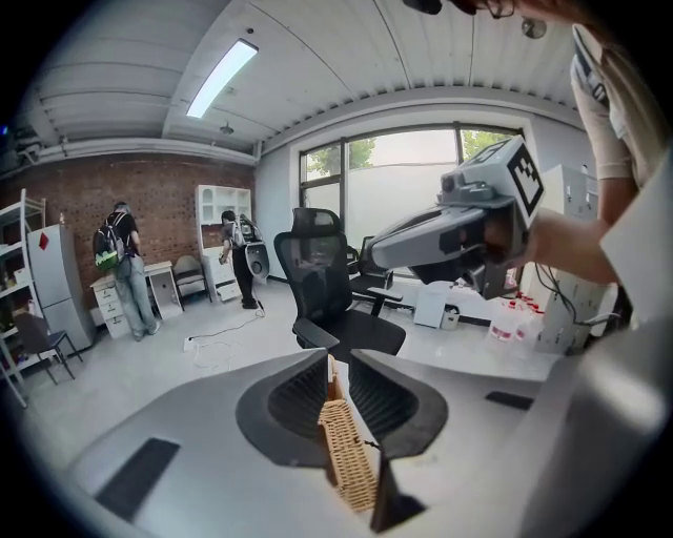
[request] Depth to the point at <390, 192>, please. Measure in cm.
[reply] 212.8 cm
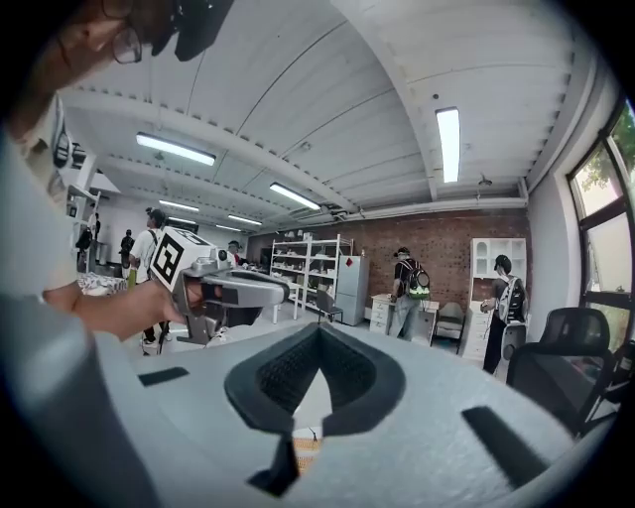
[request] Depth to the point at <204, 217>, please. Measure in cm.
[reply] 566.8 cm
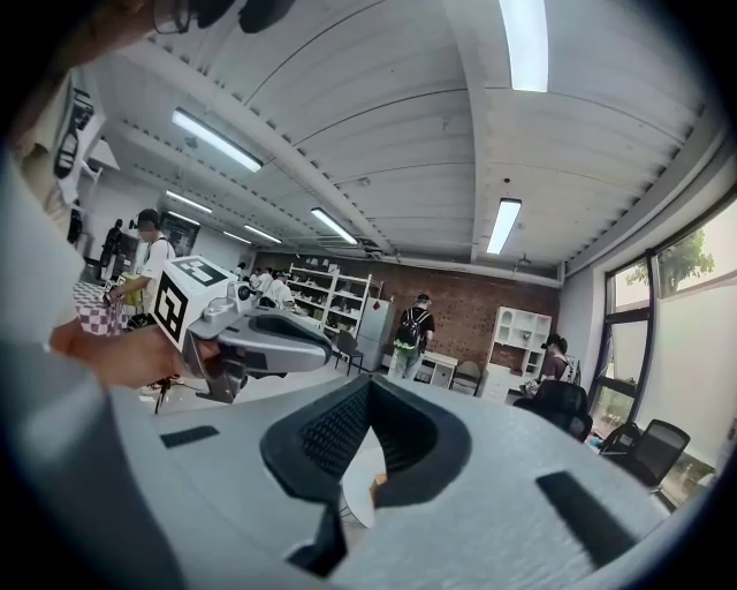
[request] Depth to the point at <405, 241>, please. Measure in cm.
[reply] 382.8 cm
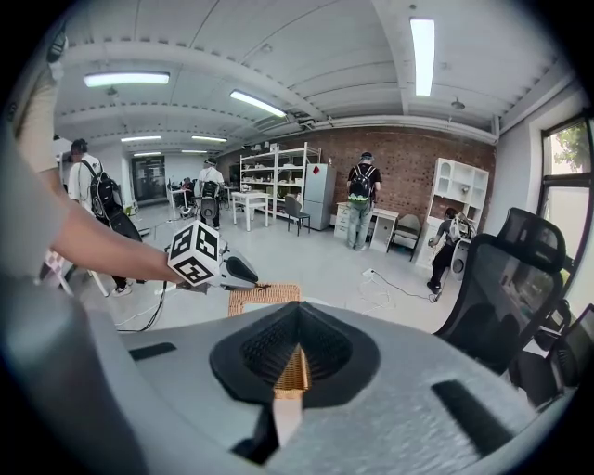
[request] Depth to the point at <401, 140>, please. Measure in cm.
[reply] 216.9 cm
